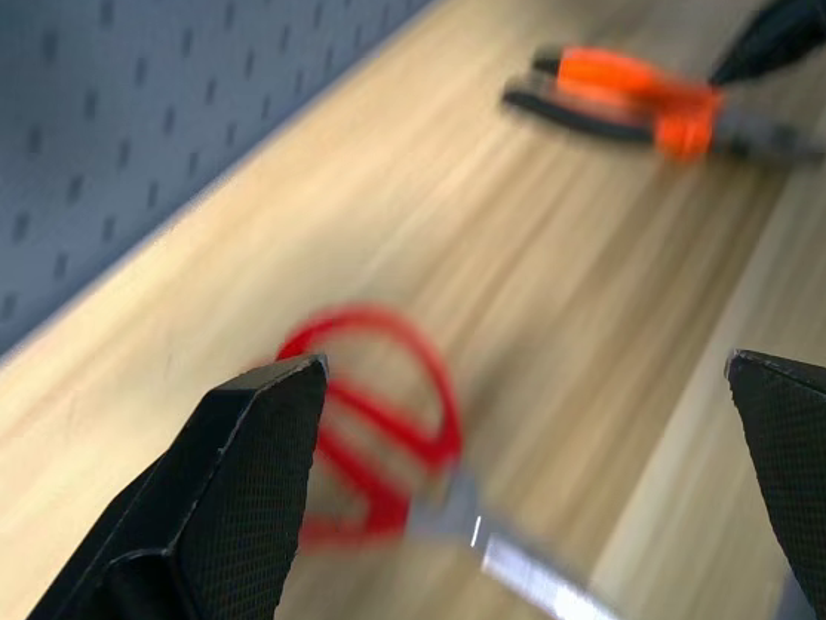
Query: If you faced the camera, which of your ears, right or left, would be farther from the scissors?
Result: right
Query: Suppose the scissors gets bumped rightward in the photo. Does that move it toward the centre?
Result: no
